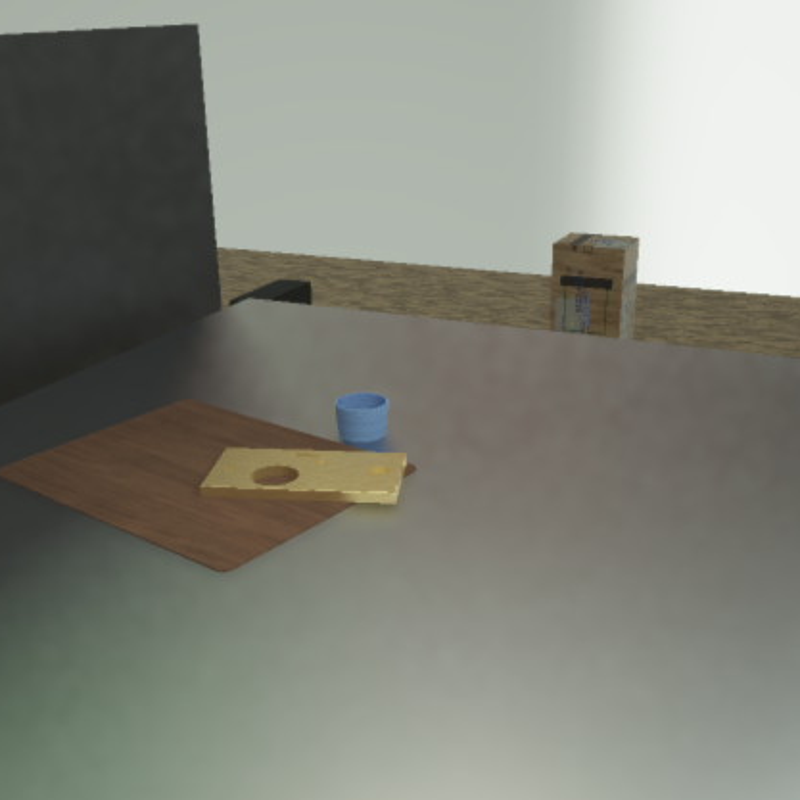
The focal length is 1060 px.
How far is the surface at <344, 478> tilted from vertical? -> 90 degrees
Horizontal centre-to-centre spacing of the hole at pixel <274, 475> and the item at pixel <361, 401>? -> 15.9 cm
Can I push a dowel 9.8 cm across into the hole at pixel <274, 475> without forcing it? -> no
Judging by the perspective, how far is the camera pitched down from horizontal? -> 20 degrees
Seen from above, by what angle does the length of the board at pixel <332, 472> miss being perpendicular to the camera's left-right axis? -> 83 degrees
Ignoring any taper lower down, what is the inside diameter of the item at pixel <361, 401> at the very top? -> 5.1 cm
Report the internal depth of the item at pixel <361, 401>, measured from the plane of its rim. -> 3.3 cm
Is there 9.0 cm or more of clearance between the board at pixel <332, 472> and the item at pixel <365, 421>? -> no
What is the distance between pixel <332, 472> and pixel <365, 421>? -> 11.0 cm
